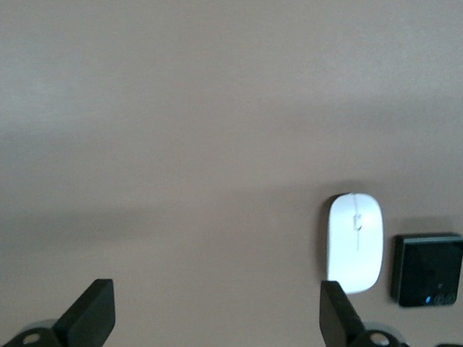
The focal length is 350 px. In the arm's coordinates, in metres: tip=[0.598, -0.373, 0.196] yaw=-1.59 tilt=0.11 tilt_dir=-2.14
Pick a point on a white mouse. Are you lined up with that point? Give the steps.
White mouse: pixel (355, 218)
Spot straight below the gripper: (210, 199)
Error right in the picture ≈ 0.149 m
Error up in the picture ≈ -0.021 m
Picture right, in the arm's axes = (cos(yaw), sin(yaw)) = (cos(-1.59), sin(-1.59)) = (-0.019, -1.000)
Picture up, in the arm's axes = (-sin(yaw), cos(yaw)) = (1.000, -0.019)
Move = error right * picture right + error up * picture up = 0.149 * (-0.019, -1.000) + (-0.021) * (1.000, -0.019) = (-0.024, -0.149) m
Goal = tip + move = (0.598, -0.373) + (-0.024, -0.149) = (0.574, -0.522) m
Distance to move = sqrt((-0.024)^2 + (-0.149)^2) = 0.151 m
Lined up (within 0.02 m)? 0.151 >= 0.02, so no
